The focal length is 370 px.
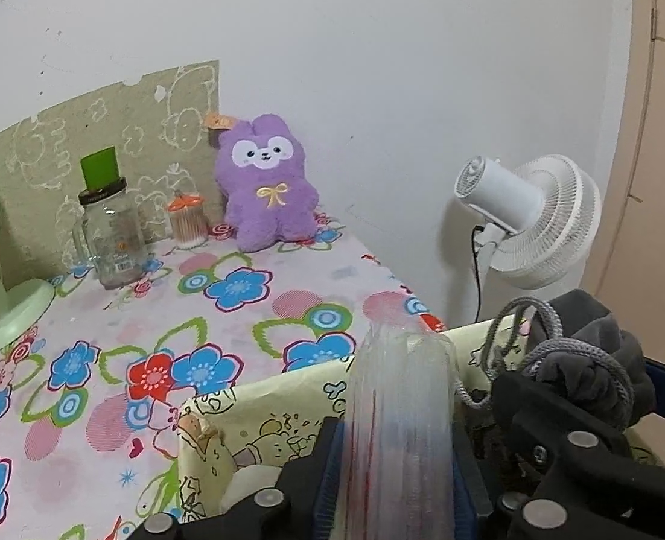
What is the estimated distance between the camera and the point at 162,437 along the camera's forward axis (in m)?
0.25

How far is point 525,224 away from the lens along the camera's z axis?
0.62 meters

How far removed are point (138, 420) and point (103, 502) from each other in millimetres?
81

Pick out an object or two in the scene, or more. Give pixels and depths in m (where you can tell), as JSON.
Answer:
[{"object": "flowered table", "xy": [82, 393], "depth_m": 0.292}, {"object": "clear plastic pack", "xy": [397, 490]}]

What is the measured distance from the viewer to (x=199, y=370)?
315 mm

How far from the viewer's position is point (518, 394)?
0.09 meters

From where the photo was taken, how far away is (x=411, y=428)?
92 millimetres

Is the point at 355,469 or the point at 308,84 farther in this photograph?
the point at 308,84

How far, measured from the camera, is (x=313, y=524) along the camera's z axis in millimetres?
63

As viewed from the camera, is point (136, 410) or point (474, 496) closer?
point (474, 496)

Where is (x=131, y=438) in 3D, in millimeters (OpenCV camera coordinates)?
(-169, 126, 247)

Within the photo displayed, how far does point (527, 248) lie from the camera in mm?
612

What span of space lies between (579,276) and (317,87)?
3.312ft

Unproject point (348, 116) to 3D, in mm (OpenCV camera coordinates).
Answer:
(20, -277, 627)

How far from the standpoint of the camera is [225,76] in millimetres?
526

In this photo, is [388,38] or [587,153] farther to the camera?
[587,153]

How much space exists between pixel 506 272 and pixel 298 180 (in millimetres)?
417

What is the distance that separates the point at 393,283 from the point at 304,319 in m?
0.12
